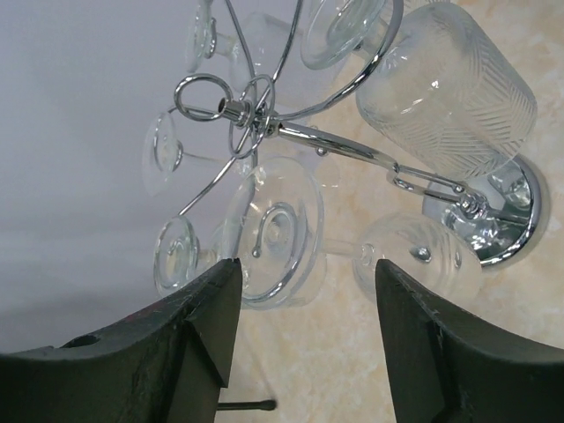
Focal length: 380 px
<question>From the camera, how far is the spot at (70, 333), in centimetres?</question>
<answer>92.5 cm.</answer>
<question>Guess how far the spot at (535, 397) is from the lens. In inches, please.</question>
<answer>1.8 in.</answer>
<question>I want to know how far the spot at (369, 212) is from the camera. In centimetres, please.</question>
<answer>57.8 cm.</answer>
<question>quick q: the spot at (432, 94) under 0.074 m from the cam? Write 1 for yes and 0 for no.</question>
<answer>0</answer>
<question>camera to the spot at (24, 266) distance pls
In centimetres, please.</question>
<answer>76.1 cm.</answer>
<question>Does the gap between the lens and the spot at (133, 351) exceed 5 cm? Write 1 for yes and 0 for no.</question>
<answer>1</answer>
